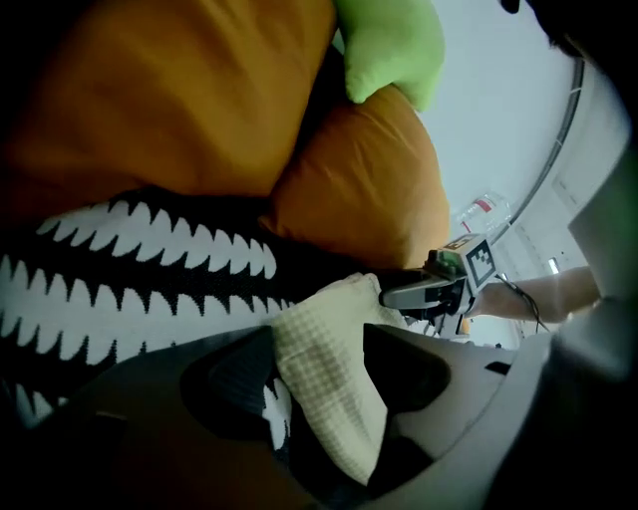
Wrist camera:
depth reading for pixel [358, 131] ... 6.1 inches
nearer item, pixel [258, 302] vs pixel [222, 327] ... pixel [222, 327]
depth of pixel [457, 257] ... 7.0 inches
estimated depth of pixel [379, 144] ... 6.4 inches
